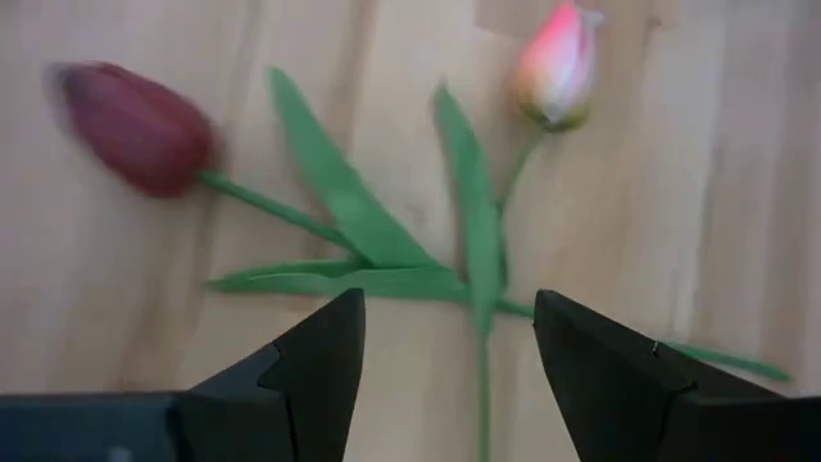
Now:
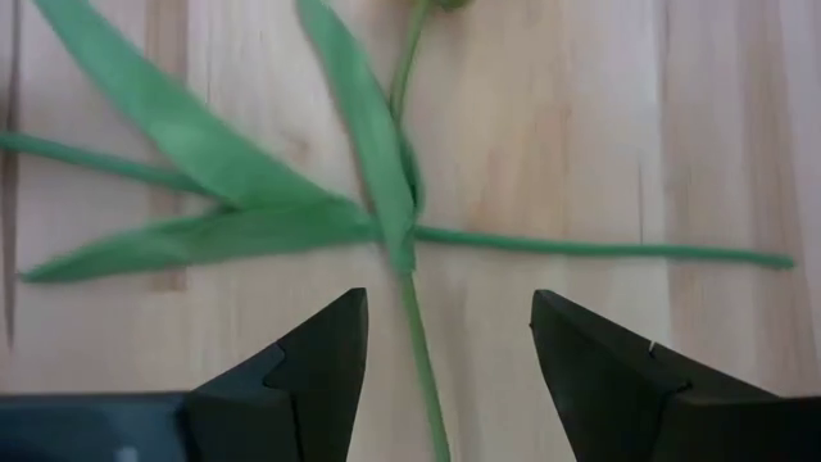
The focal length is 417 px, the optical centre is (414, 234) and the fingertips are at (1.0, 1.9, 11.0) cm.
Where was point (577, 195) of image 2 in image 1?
[623, 293]
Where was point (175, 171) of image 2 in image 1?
[330, 227]
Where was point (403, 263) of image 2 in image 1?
[481, 325]
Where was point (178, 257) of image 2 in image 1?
[319, 289]
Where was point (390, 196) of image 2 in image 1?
[483, 275]
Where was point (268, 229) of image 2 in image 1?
[387, 282]
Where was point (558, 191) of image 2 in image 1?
[609, 288]
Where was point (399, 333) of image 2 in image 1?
[469, 380]
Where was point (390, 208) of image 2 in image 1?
[481, 282]
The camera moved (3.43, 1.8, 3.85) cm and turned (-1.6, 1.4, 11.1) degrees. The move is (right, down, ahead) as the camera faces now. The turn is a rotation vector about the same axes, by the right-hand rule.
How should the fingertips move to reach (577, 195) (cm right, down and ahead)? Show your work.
Match in image 1: (623, 293)
Lens distortion: small
With the camera's turn undone = (623, 293) rotated by (1.6, -1.4, -11.1) degrees = (616, 241)
Disparity in y = 241 - 195 = 46 px
Pixels from centre = 241 - 234 = 7 px
Depth = (focal length · move down - pixels from centre · move ahead) / disparity = (417 · 1.8 - 7 · 3.85) / 46 = (750.6 - 26.95) / 46 = 723.65 / 46 = 15.7 cm
Right of the camera = (x - centre x) · depth / focal length = (577 - 414) · 15.7 / 417 = 6.1 cm
Down from the camera = (y - centre y) · depth / focal length = (195 - 234) · 15.7 / 417 = -1.5 cm
From the fingertips = (right, down, depth) - fingertips = (6.1, -1.5, 15.7) - (1.0, 1.9, 11.0) = (5.1, -3.4, 4.7) cm
Would closing now pinch that exact spot? no
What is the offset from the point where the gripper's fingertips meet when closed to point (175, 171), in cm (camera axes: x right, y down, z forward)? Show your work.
Match in image 1: (330, 227)
Lens distortion: small
With the camera's turn undone = (330, 227) rotated by (1.6, -1.4, -11.1) degrees = (318, 233)
Disparity in x = 318 - 175 = 143 px
Pixels from centre = 318 - 414 = -96 px
Depth = (focal length · move right - pixels from centre · move ahead) / disparity = (417 · 3.43 - (-96) · 3.85) / 143 = (1430.31 - (-369.6)) / 143 = 1799.91 / 143 = 12.6 cm
Right of the camera = (x - centre x) · depth / focal length = (175 - 414) · 12.6 / 417 = -7.2 cm
Down from the camera = (y - centre y) · depth / focal length = (171 - 234) · 12.6 / 417 = -1.9 cm
From the fingertips = (right, down, depth) - fingertips = (-7.2, -1.9, 12.6) - (1.0, 1.9, 11.0) = (-8.2, -3.8, 1.6) cm
Would closing now pinch that exact spot? no
